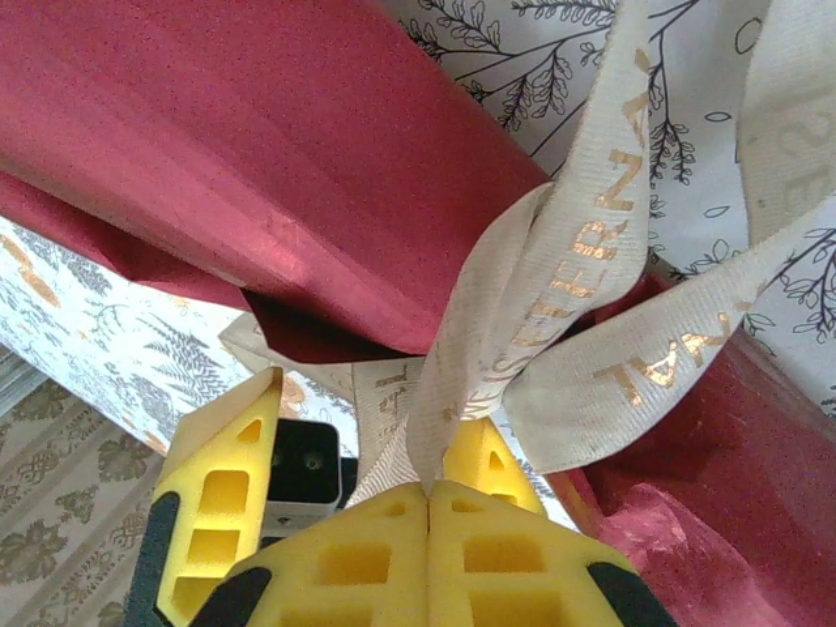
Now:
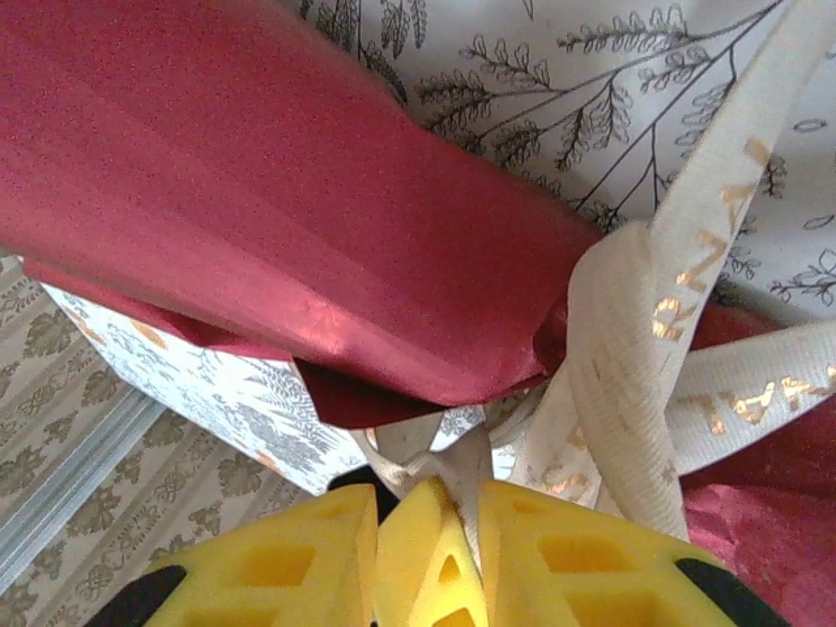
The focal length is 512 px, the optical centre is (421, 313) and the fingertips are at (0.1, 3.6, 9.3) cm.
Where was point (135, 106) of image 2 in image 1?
out of view
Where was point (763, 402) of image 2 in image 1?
[670, 363]
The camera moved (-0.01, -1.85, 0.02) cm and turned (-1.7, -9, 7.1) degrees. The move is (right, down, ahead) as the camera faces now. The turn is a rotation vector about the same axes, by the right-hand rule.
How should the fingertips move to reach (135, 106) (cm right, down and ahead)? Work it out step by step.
Match in image 1: out of view, so can't triangulate
Estimated depth ≈ 8.6 cm
Right of the camera = (x − centre x) × depth ÷ focal length = (135 − 421) × 8.6 ÷ 512 = -4.8 cm
Down from the camera = (y − centre y) × depth ÷ focal length = (106 − 313) × 8.6 ÷ 512 = -3.5 cm
Offset = (right, down, depth) − fingertips = (-4.8, -3.5, 8.6) − (0.1, 3.6, 9.3) = (-4.9, -7.1, -0.7) cm
Between the fingers? no
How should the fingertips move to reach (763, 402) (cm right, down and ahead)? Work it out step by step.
Match in image 1: (670, 363)
Lens distortion: small
Without the rotation = (670, 363) rotated by (1.7, 9, -7.1) degrees = (782, 312)
Shift in y = 312 − 402 = -90 px
Pixels from centre = 312 − 313 = -1 px
Depth = (focal length × move down − pixels from centre × move ahead) ÷ shift = (512 × (-1.85) − (-1) × 0.02) ÷ (-90) = (-947.2 − (-0.02)) ÷ (-90) = -947.18 ÷ (-90) = 10.5 cm
Right of the camera = (x − centre x) × depth ÷ focal length = (763 − 421) × 10.5 ÷ 512 = 7.0 cm
Down from the camera = (y − centre y) × depth ÷ focal length = (402 − 313) × 10.5 ÷ 512 = 1.8 cm
Offset = (right, down, depth) − fingertips = (7.0, 1.8, 10.5) − (0.1, 3.6, 9.3) = (6.9, -1.8, 1.2) cm
Between the fingers? no
